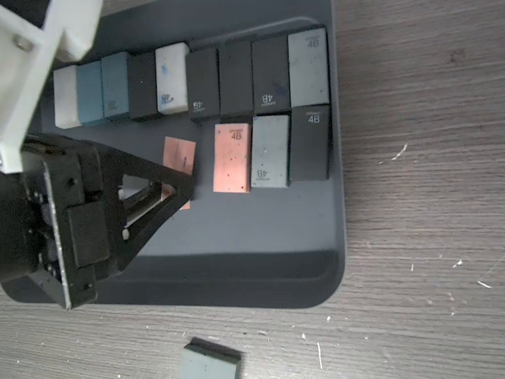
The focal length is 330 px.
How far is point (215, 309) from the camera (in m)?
0.25
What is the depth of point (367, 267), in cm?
21.6
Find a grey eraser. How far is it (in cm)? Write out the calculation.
Location: (208, 368)
Opposite edges: (180, 361), (237, 378)
Span in the image = sqrt((237 - 180)^2 + (378 - 361)^2) = 59 px
True span: about 4.6 cm
Depth = focal length * true span / span in the image = 330 * 4.6 / 59 = 25.7 cm
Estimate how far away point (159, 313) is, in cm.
26.7
